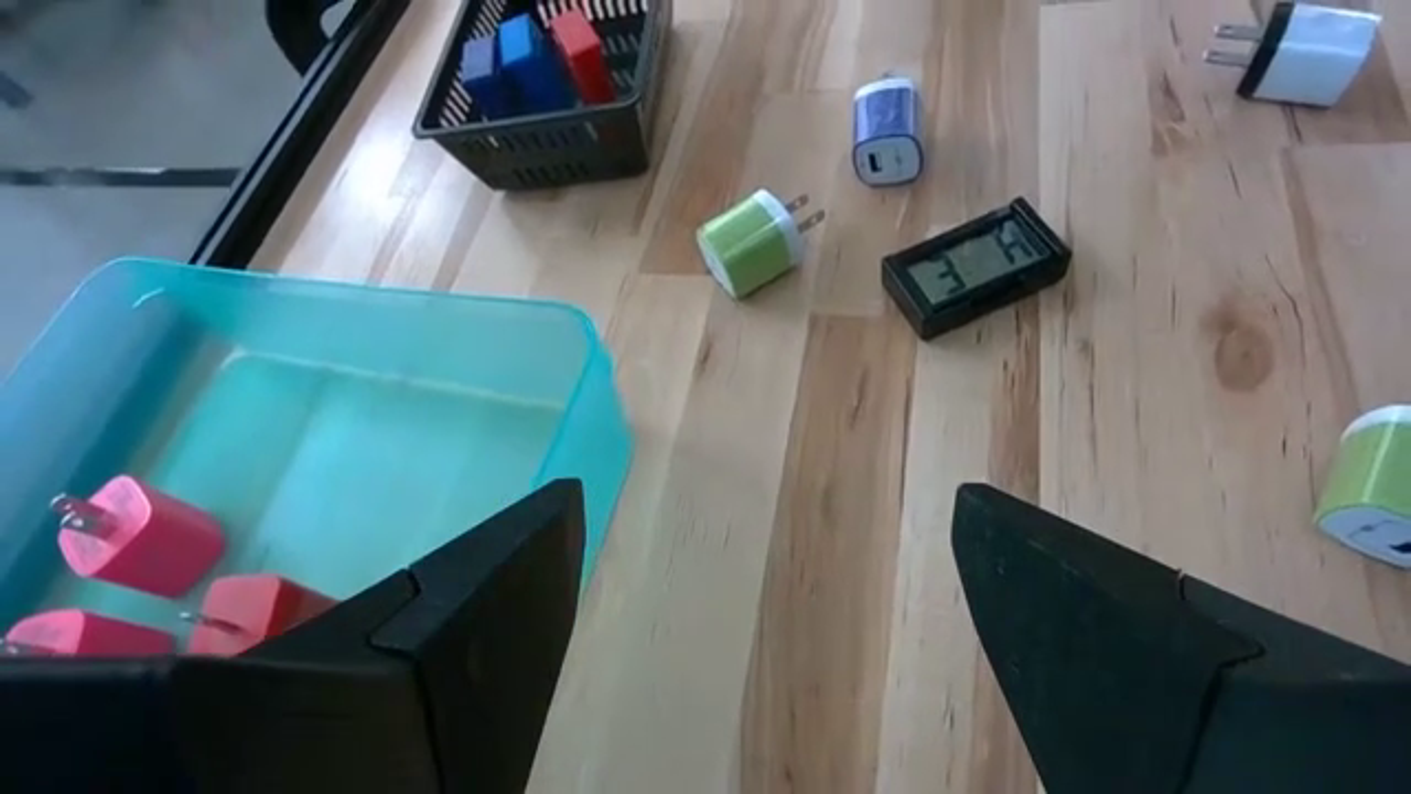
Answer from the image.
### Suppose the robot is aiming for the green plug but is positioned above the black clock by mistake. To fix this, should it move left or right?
left

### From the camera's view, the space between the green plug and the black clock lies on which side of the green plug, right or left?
right

